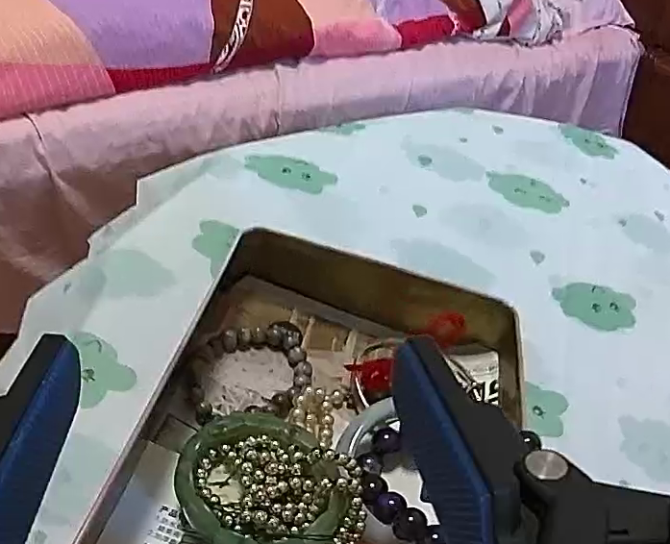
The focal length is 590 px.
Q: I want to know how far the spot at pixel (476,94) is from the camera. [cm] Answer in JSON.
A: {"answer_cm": 106.9}
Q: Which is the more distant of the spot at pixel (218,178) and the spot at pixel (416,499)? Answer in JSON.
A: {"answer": "spot at pixel (218,178)"}
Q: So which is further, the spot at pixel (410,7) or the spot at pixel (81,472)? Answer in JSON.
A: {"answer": "spot at pixel (410,7)"}
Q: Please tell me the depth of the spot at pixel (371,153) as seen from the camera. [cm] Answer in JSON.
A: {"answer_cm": 44.8}
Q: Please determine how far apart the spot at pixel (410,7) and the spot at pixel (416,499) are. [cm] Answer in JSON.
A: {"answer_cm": 102.4}
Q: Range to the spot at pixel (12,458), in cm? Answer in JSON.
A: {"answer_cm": 7.5}
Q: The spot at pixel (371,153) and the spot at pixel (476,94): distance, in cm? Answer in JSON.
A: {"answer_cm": 70.9}
